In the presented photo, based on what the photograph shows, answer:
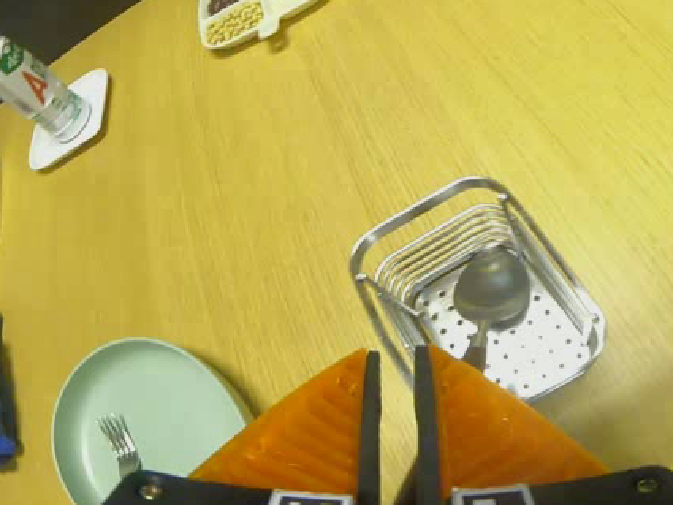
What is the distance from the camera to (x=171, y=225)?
0.451m

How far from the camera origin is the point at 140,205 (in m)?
0.488

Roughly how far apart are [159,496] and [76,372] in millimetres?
352

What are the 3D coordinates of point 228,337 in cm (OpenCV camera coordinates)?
(-7.8, 7.3, 37.0)

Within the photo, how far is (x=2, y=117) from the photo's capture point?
80.5cm

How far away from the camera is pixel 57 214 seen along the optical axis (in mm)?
561

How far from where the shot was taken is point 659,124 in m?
0.276

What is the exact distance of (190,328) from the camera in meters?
0.390

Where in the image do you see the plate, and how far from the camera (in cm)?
(149,385), 36.9 cm

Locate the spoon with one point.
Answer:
(488,292)

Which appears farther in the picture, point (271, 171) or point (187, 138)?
point (187, 138)

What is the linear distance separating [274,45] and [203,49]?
0.123 meters

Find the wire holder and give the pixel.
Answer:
(388, 261)

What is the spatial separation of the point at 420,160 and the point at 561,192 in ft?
0.344

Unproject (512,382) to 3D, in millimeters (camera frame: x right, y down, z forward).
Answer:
(92, 85, 265)

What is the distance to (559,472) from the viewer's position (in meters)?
0.087

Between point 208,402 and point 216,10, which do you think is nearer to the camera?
point 208,402

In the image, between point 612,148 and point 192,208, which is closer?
point 612,148

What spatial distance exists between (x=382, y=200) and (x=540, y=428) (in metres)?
0.268

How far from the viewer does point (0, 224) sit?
0.628 metres
